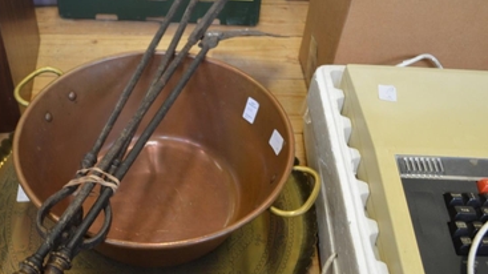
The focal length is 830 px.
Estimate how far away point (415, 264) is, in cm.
93.3
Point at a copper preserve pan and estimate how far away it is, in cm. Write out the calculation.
Pixel: (176, 160)
Endpoints: (16, 136), (311, 197)
Size in pixels = √((311 − 16)² + (197 − 136)²) = 301 px
Actual size ≈ 42.8 cm
Distance from the camera = focal length × actual size / size in pixels = 830 × 42.8 / 301 = 118.0 cm
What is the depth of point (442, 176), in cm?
100.3
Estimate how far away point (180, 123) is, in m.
1.26
